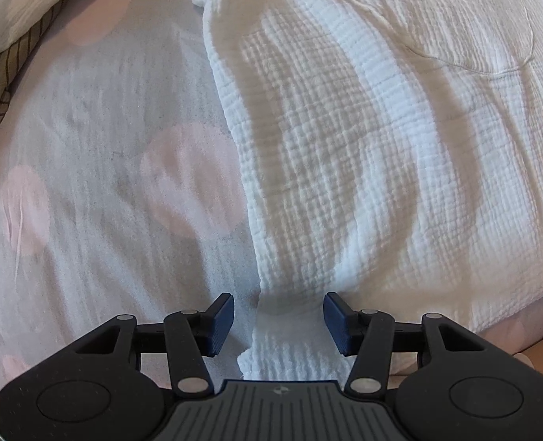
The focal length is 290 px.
[request] Which one is deeper in the image, pixel x=425, y=326 or pixel x=319, y=3?
[reply] Looks like pixel x=319, y=3.
[request] Depth of pixel x=157, y=252 from the viewer? (Unit: inches)
[reply] That's 6.0in.
[request] So how far away from us is pixel x=513, y=204 in this picture? (Unit: inches)
[reply] That's 5.9in.
[request] From the camera, how far is pixel x=113, y=116? (Unit: inches)
[reply] Somewhere near 6.1in.
[request] What's the depth of pixel x=380, y=118 in this frame? (Unit: inches)
[reply] Roughly 6.1in.
[request] 7.5in — is pixel x=293, y=139 closer than that to the camera?
[reply] yes
[request] Between pixel x=513, y=204 and pixel x=380, y=118, what's the distance? (Unit: inches)
[reply] I get 4.6in.
